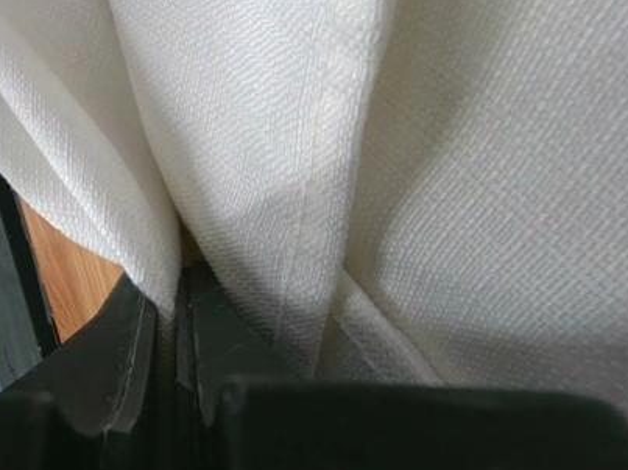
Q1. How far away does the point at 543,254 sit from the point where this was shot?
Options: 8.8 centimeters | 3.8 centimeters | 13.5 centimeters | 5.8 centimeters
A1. 8.8 centimeters

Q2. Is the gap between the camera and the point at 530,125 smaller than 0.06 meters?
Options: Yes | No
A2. No

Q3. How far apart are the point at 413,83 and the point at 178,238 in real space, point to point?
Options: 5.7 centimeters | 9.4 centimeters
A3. 5.7 centimeters

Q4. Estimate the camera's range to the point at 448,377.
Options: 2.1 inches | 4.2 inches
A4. 4.2 inches

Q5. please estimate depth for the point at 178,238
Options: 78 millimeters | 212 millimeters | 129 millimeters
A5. 129 millimeters

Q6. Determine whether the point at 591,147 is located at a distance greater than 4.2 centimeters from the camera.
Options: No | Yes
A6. Yes

